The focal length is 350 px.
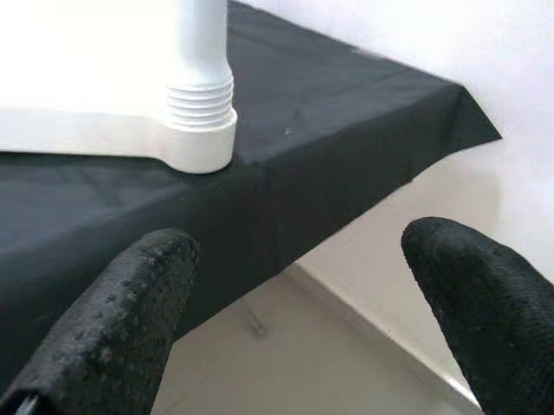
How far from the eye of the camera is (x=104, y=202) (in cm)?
22.0

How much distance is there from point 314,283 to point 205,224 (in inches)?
28.65

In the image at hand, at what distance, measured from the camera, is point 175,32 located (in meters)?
0.204

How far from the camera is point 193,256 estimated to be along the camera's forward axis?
3.84 inches

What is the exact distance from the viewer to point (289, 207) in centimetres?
32.4

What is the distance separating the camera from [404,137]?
449 mm

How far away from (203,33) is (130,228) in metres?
0.127

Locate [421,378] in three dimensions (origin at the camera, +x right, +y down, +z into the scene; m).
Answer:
(0.331, 0.399, 0.818)

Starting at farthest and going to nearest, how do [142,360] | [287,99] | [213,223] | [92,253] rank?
[287,99] → [213,223] → [92,253] → [142,360]

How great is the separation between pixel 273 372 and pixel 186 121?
74.7cm

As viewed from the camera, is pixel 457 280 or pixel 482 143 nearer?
pixel 457 280

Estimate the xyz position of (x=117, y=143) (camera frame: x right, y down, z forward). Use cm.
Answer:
(-11.5, -4.5, 25.1)

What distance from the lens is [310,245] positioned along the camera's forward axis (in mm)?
364

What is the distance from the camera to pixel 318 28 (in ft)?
2.306

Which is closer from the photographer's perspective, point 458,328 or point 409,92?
point 458,328

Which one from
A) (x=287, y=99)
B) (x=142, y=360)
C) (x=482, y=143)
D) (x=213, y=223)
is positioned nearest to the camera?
(x=142, y=360)

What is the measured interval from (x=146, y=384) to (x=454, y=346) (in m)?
0.067

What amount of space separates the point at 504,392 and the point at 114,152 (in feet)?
0.853

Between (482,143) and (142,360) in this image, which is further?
(482,143)

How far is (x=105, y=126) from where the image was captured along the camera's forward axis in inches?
9.63

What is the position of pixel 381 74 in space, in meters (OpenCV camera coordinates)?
(0.152, -0.197, 0.522)

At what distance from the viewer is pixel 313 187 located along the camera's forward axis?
342 millimetres

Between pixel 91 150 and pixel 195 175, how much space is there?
7.6 centimetres
